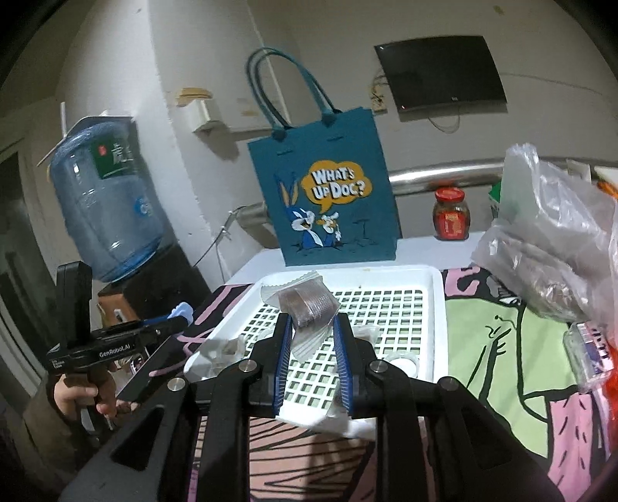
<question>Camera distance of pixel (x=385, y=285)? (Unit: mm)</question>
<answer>354 mm.</answer>
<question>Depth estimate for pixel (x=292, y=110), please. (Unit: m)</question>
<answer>1.014 m.</answer>
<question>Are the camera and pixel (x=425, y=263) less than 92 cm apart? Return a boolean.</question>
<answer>True</answer>
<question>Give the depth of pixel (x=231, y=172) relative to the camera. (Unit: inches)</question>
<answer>25.4 in.</answer>
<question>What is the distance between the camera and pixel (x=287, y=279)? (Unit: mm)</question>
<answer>437 mm.</answer>
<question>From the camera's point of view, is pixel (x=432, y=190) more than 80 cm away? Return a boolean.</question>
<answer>False</answer>
